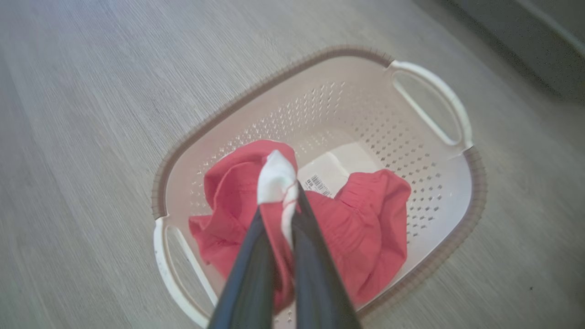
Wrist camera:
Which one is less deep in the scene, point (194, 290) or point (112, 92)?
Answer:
point (194, 290)
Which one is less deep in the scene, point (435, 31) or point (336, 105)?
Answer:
point (336, 105)
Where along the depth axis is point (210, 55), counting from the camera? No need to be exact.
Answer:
44 centimeters
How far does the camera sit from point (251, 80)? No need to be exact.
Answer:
43 centimeters
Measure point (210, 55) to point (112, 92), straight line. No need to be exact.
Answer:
21 centimeters
